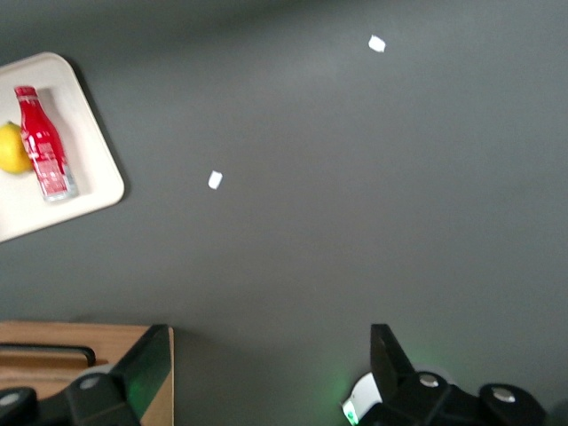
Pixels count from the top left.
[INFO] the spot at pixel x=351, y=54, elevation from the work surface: 0 millimetres
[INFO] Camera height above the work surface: 640 millimetres
